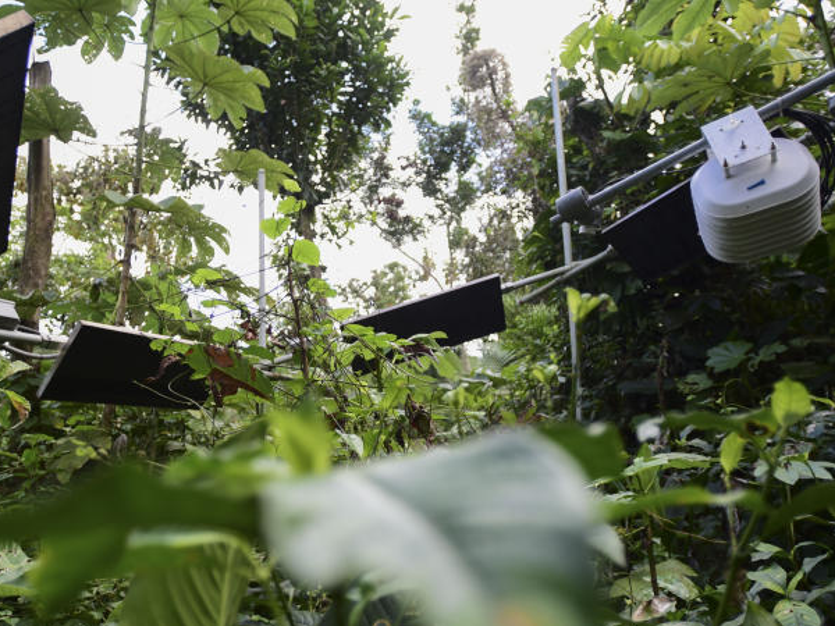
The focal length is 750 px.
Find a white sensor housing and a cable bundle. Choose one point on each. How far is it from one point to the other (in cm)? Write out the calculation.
White sensor housing: pixel (754, 191), depth ≈ 117.9 cm
Cable bundle: pixel (823, 146), depth ≈ 136.0 cm
Offset in the image plane ≈ 25.1 cm
Depth offset = 136.0 − 117.9 = 18.1 cm
Distance = √(offset in the image plane² + depth offset²) = √(25.1² + 18.1²) = 30.9 cm
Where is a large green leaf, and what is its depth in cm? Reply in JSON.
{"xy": [466, 554], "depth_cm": 27.4}
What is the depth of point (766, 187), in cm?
116.9
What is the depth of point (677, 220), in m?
1.506
